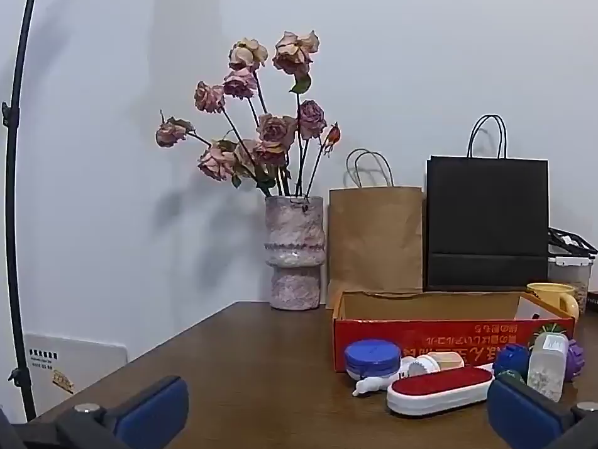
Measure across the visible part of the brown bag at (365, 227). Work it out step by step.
Physical span ≈ 20.7 cm
Edges: (327, 227), (422, 227)
Apparent span = 422 - 327 = 95 px
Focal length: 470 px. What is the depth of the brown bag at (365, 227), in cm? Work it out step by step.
Depth = focal length * physical span / apparent span = 470 * 20.7 / 95 = 102.4 cm
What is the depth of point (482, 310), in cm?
79.8
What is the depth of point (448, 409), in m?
0.462
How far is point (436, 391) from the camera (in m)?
0.457
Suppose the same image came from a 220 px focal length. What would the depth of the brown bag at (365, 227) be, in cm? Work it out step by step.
Depth = focal length * physical span / apparent span = 220 * 20.7 / 95 = 47.9 cm
